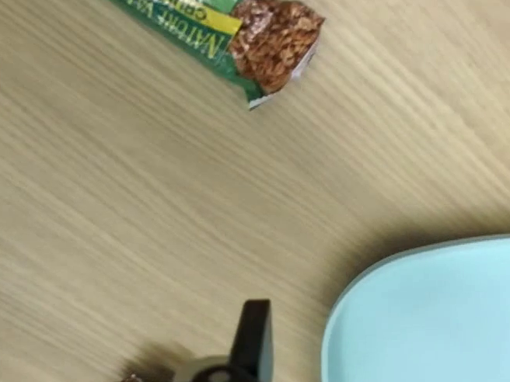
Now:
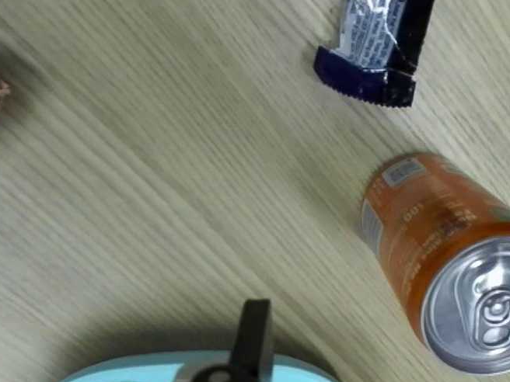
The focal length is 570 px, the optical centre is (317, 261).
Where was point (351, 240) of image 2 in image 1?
out of view
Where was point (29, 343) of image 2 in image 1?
[316, 253]
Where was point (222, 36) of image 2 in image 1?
out of view
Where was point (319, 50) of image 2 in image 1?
out of view
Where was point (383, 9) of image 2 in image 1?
out of view
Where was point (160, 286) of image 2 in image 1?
[423, 186]
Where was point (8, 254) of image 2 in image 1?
[302, 174]
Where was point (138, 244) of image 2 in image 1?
[407, 150]
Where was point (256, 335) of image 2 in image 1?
on the gripper
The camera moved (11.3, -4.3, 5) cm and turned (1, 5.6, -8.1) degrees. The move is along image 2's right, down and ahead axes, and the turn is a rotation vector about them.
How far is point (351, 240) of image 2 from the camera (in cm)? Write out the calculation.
Same point in image 1: out of view, so can't triangulate
Estimated depth ~ 28.8 cm
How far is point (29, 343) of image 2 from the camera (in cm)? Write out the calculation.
Same point in image 1: (316, 253)
Lens distortion: small
With the camera's turn undone = (316, 253) rotated by (-1, -5.6, 8.1) degrees = (261, 259)
Parallax in x = 261 - 29 = 232 px
Pixels from centre = 261 - 317 = -56 px
Depth = (focal length * move right - pixels from centre * move ahead) / parallax = (570 * 11.3 - (-56) * 5) / 232 = (6441 - (-280)) / 232 = 6721 / 232 = 29.0 cm
